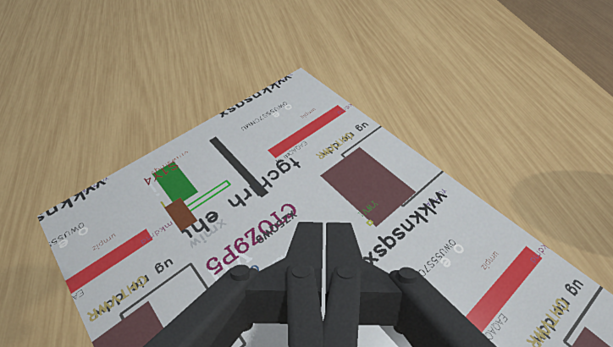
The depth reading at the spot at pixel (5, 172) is 9.9 in.
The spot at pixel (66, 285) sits 7.9 in from the camera.
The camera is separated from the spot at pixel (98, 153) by 10.1 in.
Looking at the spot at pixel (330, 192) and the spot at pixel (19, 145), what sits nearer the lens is the spot at pixel (330, 192).
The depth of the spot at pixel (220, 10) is 14.1 in.
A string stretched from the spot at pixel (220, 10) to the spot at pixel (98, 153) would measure 7.5 in.
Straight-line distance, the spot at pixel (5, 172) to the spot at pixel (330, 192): 8.7 in.
